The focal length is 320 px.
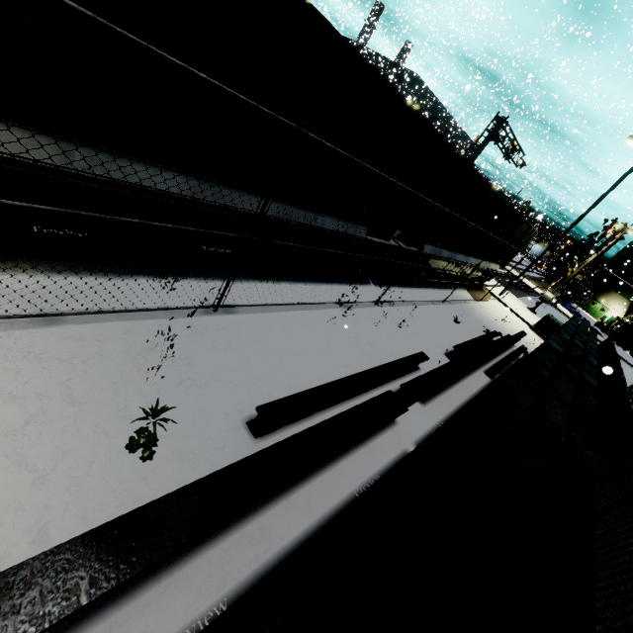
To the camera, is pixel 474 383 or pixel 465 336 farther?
pixel 465 336

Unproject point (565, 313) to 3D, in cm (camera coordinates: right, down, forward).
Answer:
(2684, -37, 3416)

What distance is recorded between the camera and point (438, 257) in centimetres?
1127

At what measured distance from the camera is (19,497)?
8.34ft

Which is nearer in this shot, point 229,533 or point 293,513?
point 229,533

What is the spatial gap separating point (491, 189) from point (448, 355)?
570 centimetres

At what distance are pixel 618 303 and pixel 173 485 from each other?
2830 inches

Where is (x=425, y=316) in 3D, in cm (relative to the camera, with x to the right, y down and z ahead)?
(374, -2, 1084)

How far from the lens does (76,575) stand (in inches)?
75.6

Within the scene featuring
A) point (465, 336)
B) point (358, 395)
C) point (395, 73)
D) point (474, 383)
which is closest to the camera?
point (358, 395)

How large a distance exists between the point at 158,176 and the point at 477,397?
25.5ft

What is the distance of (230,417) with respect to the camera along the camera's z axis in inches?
160

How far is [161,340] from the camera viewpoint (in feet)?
14.4

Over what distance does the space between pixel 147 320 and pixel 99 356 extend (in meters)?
0.88

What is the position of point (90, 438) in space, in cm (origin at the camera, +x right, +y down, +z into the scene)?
(-221, 119, 309)

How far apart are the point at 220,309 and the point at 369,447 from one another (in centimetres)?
333

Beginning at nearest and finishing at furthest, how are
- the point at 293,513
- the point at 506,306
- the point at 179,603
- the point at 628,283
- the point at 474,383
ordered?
1. the point at 179,603
2. the point at 293,513
3. the point at 474,383
4. the point at 506,306
5. the point at 628,283

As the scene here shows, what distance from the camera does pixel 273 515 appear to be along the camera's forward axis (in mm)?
3443

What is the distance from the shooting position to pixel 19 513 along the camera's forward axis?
8.11 feet

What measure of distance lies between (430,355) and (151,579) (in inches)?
300

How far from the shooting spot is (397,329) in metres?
8.75

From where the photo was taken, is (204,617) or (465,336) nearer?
(204,617)

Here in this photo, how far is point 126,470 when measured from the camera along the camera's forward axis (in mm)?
3049
